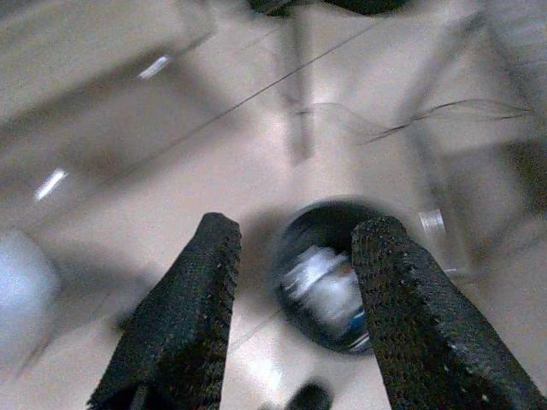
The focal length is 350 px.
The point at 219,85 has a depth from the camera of 1.002 meters.
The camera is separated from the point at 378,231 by 0.092 meters.
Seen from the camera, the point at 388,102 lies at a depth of 0.911 meters.
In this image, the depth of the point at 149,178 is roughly 0.902 meters.
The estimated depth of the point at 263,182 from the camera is 0.862 meters.
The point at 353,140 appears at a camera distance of 0.882 meters.
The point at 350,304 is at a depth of 0.616 meters.
